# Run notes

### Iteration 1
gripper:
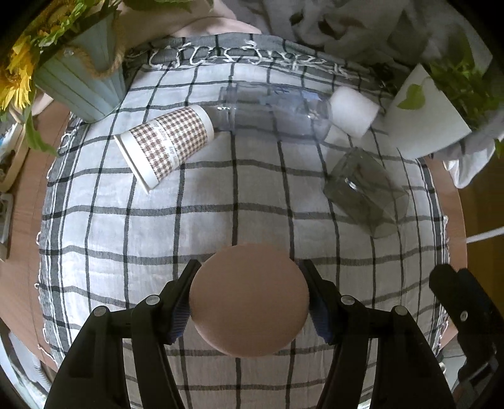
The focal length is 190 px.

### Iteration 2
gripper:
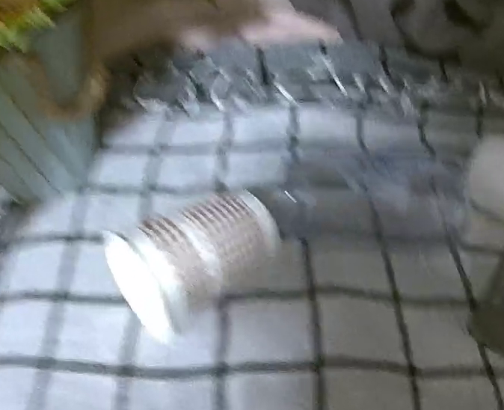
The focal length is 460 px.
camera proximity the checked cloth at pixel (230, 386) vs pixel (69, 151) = the checked cloth at pixel (230, 386)
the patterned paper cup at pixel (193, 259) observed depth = 25.5 centimetres
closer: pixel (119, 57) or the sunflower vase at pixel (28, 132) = the sunflower vase at pixel (28, 132)
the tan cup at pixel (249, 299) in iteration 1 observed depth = 8.1 centimetres
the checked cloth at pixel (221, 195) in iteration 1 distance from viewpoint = 19.5 centimetres
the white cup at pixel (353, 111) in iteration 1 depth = 19.7 centimetres
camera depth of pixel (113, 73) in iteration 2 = 44.6 centimetres
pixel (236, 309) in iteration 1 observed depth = 7.9 centimetres
